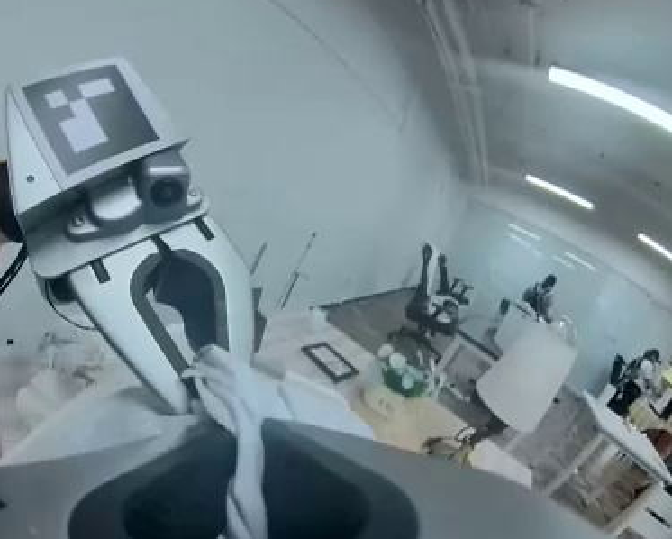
Which is closer: point [336, 65], point [426, 264]? Answer: point [336, 65]
How do point [71, 127] and point [325, 305] compare, which is closer to the camera? Answer: point [71, 127]
From where this photo was taken, how far away is point [108, 283] in m? A rough figure will do. Digits only. Answer: 0.1
How far does point [456, 422] lie from the point of view of this shot in m? A rough figure will do. Digits only. Answer: 0.8
what depth is point [386, 170] at
Use m. A rough figure will do. Digits only. Answer: 2.7
Judging from the image, how far is point [386, 170] from point [108, 283] in m? A rough figure will do. Digits only. Answer: 2.8
How far is point [325, 305] away from point [336, 65] in m? A rough figure will do. Digits only. Answer: 2.2
